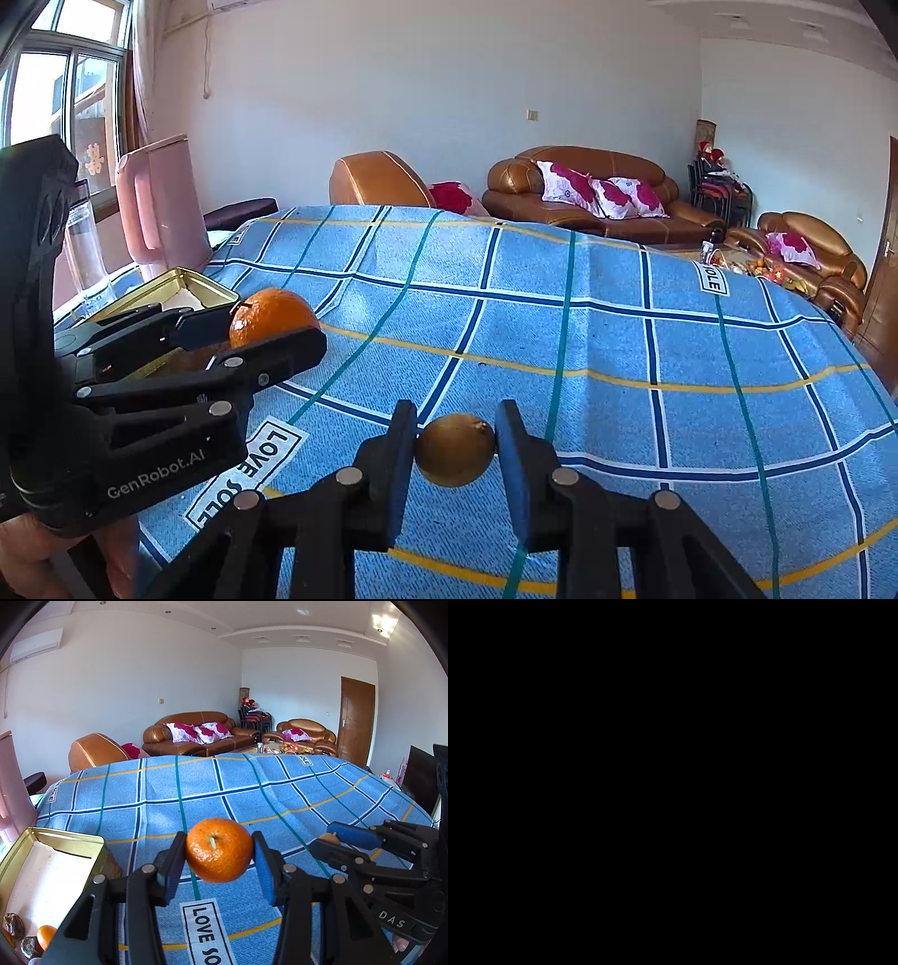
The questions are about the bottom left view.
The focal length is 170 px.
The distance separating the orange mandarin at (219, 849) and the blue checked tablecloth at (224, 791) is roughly 0.7 feet.
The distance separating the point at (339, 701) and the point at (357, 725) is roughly 2.2 feet.
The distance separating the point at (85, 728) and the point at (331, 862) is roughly 8.4 feet.
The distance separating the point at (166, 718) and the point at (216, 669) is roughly 6.0 feet.
